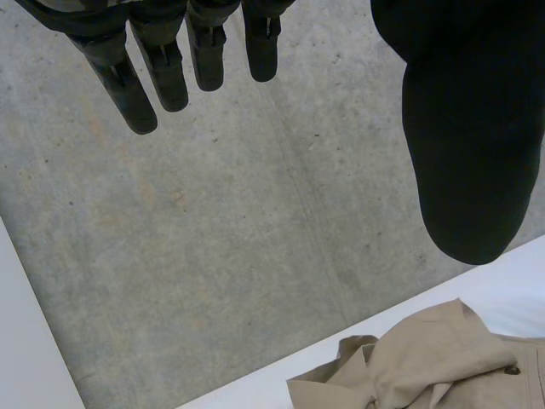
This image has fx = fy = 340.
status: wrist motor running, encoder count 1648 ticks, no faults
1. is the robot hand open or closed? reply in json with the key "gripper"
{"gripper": "open"}
2. Pixel (283, 216) or the spot seen at (434, 362): which one is farther away from the camera?
pixel (283, 216)
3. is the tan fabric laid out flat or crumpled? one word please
crumpled
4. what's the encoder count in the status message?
the encoder count is 1648 ticks.
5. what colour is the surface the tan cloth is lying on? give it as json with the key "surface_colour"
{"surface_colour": "white"}
6. Tell me the distance from the camera to pixel (425, 252). Give it in meters. Leave out the unit.
0.777
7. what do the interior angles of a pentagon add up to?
540 degrees
8. Please report the distance between the lens and pixel (298, 305). Give it in meters. Leave out the unit.
0.729
9. Distance of pixel (43, 213) from the lens, in meters? Leave out the unit.
0.643
